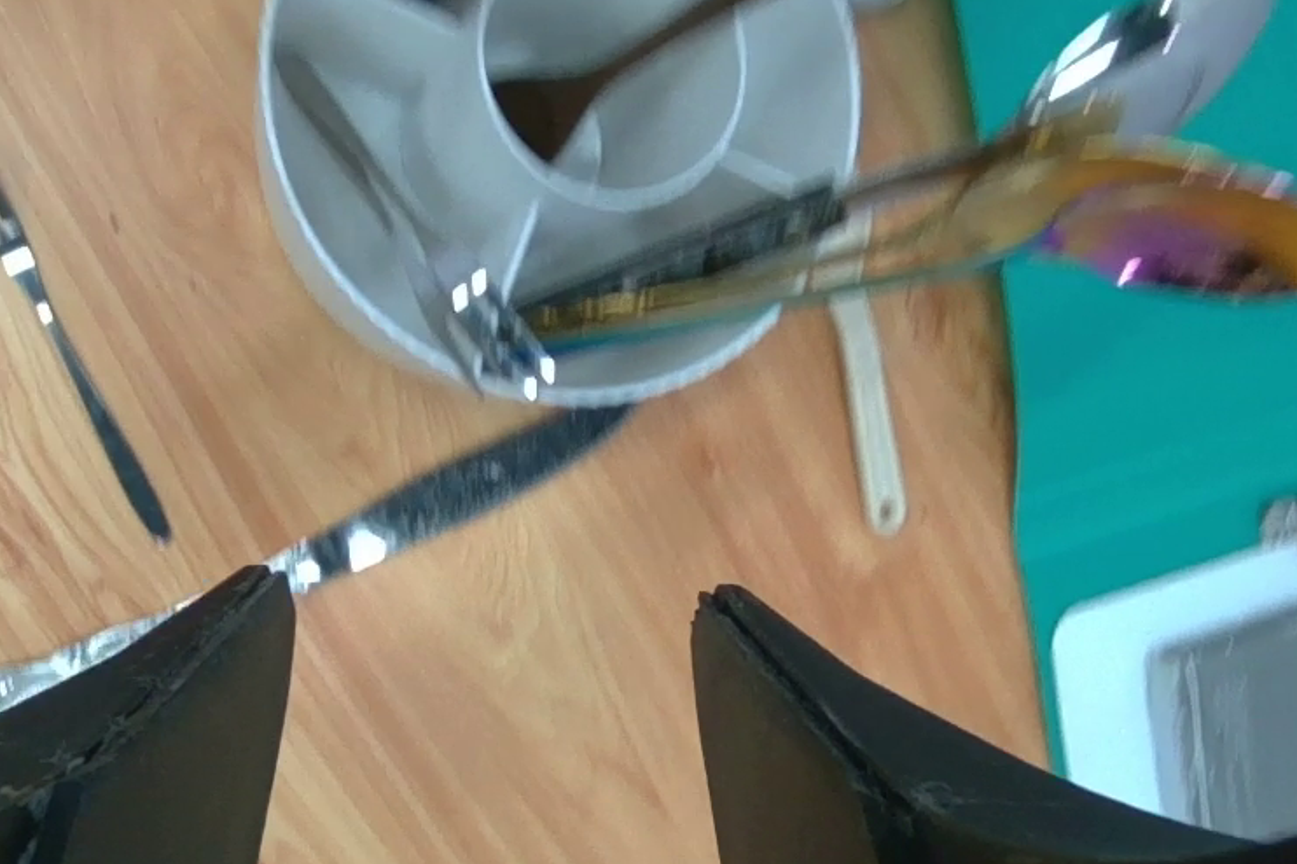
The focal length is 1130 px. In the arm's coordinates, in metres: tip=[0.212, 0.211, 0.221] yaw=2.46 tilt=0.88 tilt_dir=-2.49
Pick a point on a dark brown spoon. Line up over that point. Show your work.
Dark brown spoon: pixel (546, 102)
Going straight down, the gripper lands at: (319, 498)
Gap right in the image ≈ 0.052 m
Gap up in the image ≈ 0.105 m
Image right, in the arm's axes = (cos(yaw), sin(yaw)) = (cos(2.46), sin(2.46)) = (-0.777, 0.630)
Image up, in the arm's axes = (-sin(yaw), cos(yaw)) = (-0.630, -0.777)
Move = gap right · image right + gap up · image up = 0.052 · (-0.777, 0.630) + 0.105 · (-0.630, -0.777) = (-0.107, -0.049) m
Target = tip + move = (0.212, 0.211) + (-0.107, -0.049) = (0.105, 0.162) m
Length of the move = √((-0.107)² + (-0.049)²) = 0.118 m
Lined up before the move (within 0.02 m)? 0.118 ≥ 0.02, so no
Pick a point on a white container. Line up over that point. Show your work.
White container: pixel (661, 167)
Going straight down, the gripper lands at: (319, 498)
Gap right in the image ≈ 0.074 m
Gap up in the image ≈ 0.085 m
Image right, in the arm's axes = (cos(yaw), sin(yaw)) = (cos(2.46), sin(2.46)) = (-0.777, 0.630)
Image up, in the arm's axes = (-sin(yaw), cos(yaw)) = (-0.630, -0.777)
Move = gap right · image right + gap up · image up = 0.074 · (-0.777, 0.630) + 0.085 · (-0.630, -0.777) = (-0.111, -0.019) m
Target = tip + move = (0.212, 0.211) + (-0.111, -0.019) = (0.101, 0.192) m
Length of the move = √((-0.111)² + (-0.019)²) = 0.113 m
Lined up before the move (within 0.02 m)? 0.113 ≥ 0.02, so no
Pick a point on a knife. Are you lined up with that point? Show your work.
Knife: pixel (467, 487)
Going straight down, the gripper lands at: (319, 498)
Gap right in the image ≈ 0.048 m
Gap up in the image ≈ 0.003 m
Image right, in the arm's axes = (cos(yaw), sin(yaw)) = (cos(2.46), sin(2.46)) = (-0.777, 0.630)
Image up, in the arm's axes = (-sin(yaw), cos(yaw)) = (-0.630, -0.777)
Move = gap right · image right + gap up · image up = 0.048 · (-0.777, 0.630) + 0.003 · (-0.630, -0.777) = (-0.039, 0.028) m
Target = tip + move = (0.212, 0.211) + (-0.039, 0.028) = (0.173, 0.239) m
Length of the move = √((-0.039)² + 0.028²) = 0.048 m
Lined up (within 0.02 m)? 0.048 ≥ 0.02, so no
